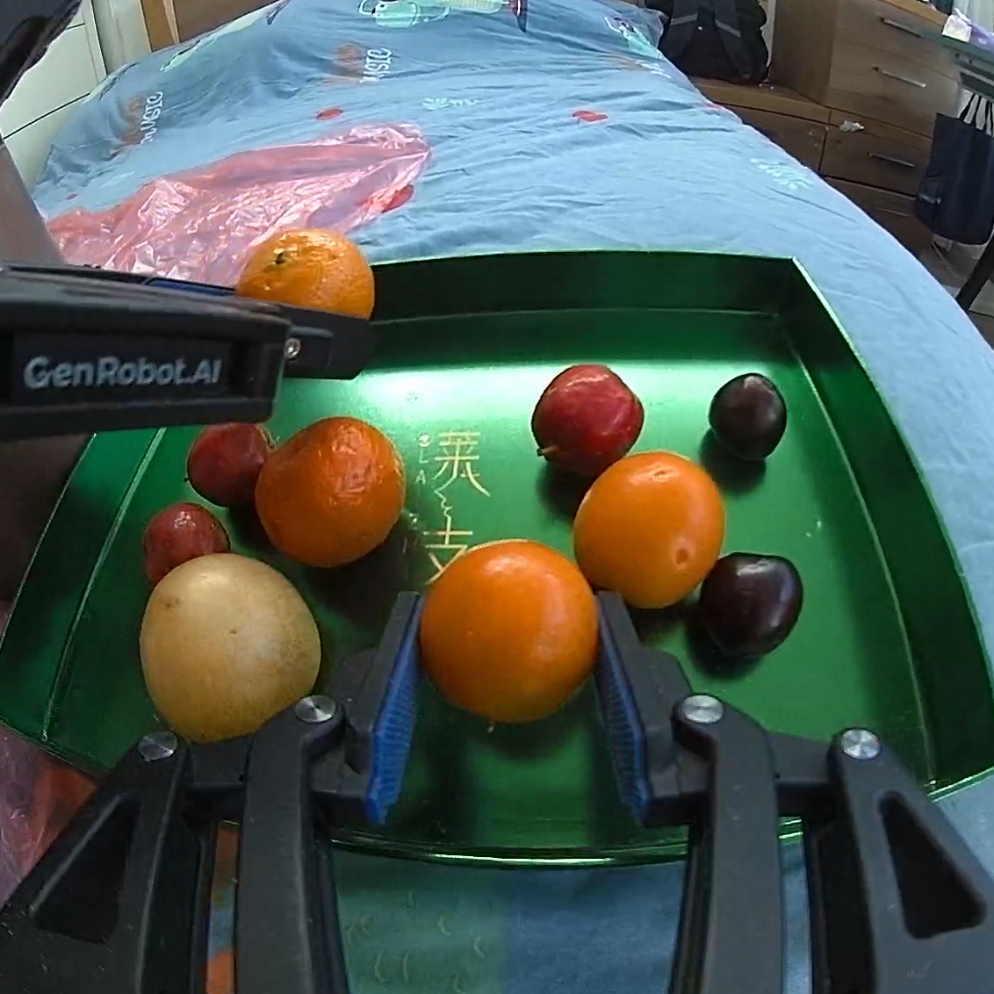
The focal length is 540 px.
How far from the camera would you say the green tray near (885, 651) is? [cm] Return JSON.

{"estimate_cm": 12.4}

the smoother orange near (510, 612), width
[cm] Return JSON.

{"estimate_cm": 3.4}

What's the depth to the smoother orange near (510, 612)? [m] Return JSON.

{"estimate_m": 0.093}

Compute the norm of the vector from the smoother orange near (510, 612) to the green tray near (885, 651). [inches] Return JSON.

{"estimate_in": 4.7}

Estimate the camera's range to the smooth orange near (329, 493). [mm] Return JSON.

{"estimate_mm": 137}

